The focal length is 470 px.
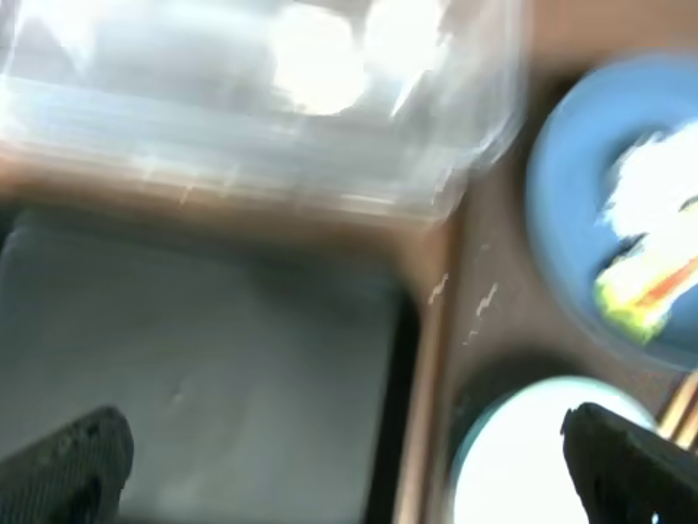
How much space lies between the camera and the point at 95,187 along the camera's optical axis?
0.301 m

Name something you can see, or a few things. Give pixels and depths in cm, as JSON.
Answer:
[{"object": "tub", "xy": [210, 101], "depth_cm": 31.7}, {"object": "black tray", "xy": [166, 363], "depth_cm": 28.5}, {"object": "bowl", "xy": [531, 451], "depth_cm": 28.8}, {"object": "plate", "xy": [579, 187], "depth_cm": 33.3}]

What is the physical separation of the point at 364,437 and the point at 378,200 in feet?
0.499

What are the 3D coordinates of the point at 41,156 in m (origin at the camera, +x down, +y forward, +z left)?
(-0.068, 0.300, 0.198)

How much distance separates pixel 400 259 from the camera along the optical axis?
31.4cm

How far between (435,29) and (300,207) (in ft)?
0.552

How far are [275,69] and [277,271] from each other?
0.463 feet

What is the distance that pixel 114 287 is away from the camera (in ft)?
0.949

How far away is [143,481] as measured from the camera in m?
0.272

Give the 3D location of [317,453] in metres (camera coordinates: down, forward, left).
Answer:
(0.116, 0.286, 0.019)

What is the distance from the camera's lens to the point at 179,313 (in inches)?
11.46

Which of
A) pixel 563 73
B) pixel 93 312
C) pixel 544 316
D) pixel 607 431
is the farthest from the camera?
pixel 563 73

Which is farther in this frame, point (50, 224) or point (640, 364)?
point (640, 364)

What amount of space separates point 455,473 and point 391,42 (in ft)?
0.969

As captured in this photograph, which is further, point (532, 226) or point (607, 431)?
point (532, 226)

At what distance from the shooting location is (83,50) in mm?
313

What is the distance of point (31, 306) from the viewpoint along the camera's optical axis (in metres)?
0.282

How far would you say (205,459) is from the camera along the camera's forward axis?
278 mm
